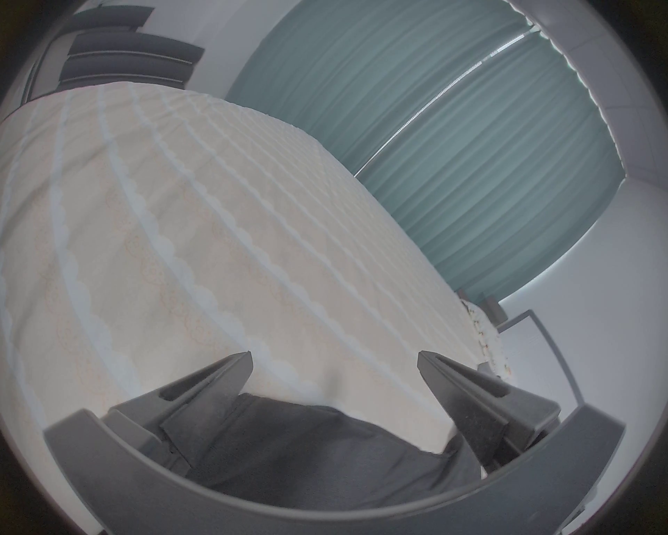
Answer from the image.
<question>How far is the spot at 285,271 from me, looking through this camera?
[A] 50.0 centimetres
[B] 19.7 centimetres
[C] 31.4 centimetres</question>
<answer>B</answer>
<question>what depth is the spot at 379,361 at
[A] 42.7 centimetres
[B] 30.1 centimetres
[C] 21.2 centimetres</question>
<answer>C</answer>
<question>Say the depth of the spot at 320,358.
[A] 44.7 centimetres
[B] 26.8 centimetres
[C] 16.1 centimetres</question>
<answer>C</answer>
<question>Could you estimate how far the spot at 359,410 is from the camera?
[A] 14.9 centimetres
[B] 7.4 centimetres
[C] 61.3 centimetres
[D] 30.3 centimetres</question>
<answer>A</answer>
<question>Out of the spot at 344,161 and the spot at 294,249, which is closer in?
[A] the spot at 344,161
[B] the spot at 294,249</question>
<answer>B</answer>
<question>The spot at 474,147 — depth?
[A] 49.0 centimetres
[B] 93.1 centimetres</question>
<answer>B</answer>
